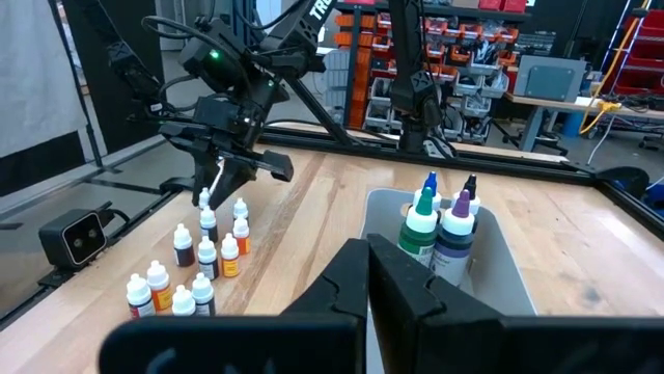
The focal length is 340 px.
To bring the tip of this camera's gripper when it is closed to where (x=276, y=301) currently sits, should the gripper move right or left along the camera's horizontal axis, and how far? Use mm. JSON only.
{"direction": "left", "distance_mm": 67}

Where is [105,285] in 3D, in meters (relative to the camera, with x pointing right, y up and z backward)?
(-0.228, -0.096, -0.332)

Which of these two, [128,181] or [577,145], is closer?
[128,181]

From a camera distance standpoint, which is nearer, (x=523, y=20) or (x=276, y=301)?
(x=276, y=301)

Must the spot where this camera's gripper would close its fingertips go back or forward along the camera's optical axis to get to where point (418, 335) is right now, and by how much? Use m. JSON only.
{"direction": "back", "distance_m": 0.050}

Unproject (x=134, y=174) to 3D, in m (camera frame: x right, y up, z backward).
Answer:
(-1.404, 0.102, -2.347)

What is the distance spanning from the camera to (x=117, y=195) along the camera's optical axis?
204.1cm

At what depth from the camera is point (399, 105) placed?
658 mm

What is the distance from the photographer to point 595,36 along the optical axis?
148.33 inches

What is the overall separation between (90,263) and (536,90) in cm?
230.6

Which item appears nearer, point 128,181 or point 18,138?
point 18,138

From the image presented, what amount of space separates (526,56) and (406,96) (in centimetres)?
175.9

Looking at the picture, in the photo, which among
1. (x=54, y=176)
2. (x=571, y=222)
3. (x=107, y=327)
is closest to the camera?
(x=107, y=327)

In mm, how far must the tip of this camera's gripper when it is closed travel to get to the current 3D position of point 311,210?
386

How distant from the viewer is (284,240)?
1.384 feet

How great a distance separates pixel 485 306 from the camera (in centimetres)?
6.2

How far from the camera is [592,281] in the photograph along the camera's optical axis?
1.292ft

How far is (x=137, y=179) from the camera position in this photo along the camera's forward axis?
2.268 metres

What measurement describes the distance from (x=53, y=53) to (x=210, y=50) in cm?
216.3

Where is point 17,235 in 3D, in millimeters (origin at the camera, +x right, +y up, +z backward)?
(-1549, -228, -1625)

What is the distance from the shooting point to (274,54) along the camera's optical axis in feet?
1.463

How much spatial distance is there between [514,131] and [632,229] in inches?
123.59

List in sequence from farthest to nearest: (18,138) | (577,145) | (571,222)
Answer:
(577,145)
(18,138)
(571,222)

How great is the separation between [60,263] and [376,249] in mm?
380

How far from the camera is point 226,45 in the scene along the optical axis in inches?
16.73

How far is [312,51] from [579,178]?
57.1cm

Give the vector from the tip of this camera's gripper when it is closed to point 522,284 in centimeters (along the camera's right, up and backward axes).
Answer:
(13.2, -5.4, -14.3)
